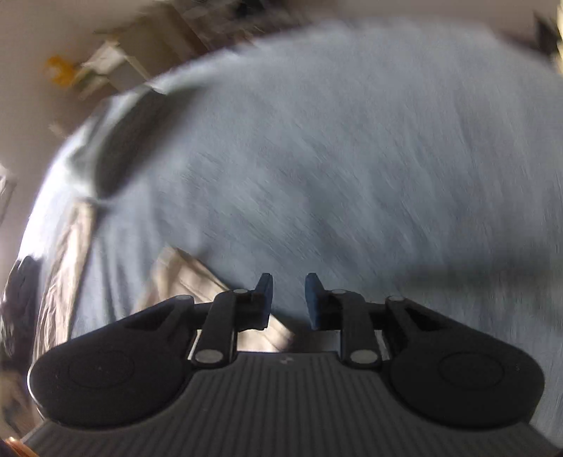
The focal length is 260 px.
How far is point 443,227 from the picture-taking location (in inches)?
6.70

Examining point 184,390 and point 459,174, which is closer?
point 184,390

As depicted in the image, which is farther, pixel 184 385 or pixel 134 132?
pixel 134 132

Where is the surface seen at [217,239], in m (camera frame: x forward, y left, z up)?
(0.252, 0.069, -0.008)

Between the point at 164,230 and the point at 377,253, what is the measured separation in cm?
24.3

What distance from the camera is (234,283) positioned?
8.72 inches

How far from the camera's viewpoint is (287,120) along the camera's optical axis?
28.7 centimetres

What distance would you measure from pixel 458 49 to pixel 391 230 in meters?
0.295

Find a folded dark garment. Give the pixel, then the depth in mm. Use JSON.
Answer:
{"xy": [120, 147], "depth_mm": 375}

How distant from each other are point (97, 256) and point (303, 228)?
1.151 feet

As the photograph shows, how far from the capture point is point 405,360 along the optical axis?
51 millimetres

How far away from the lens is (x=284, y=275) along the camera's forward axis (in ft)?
0.676

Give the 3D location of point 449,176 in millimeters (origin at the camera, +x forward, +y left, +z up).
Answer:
(183, -134, 45)

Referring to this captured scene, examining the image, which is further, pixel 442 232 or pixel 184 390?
pixel 442 232

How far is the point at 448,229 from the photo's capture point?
168 millimetres

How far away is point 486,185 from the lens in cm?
16.6

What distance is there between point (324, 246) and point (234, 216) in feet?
0.328

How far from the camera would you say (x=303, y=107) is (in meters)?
0.287
